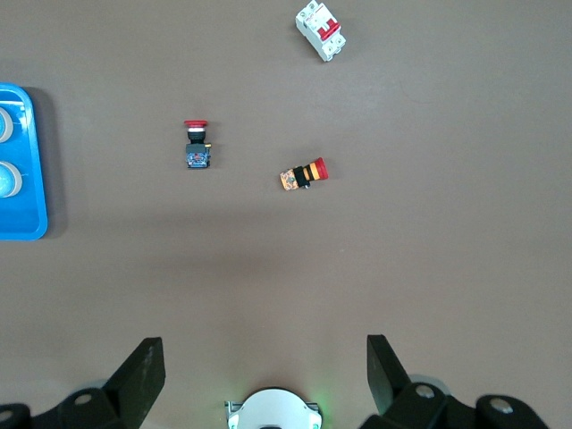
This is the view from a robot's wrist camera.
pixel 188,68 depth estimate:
22.5 inches.
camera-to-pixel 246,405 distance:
26.7 inches.
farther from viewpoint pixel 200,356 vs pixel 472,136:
Pixel 200,356.
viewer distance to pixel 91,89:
22.8 inches.
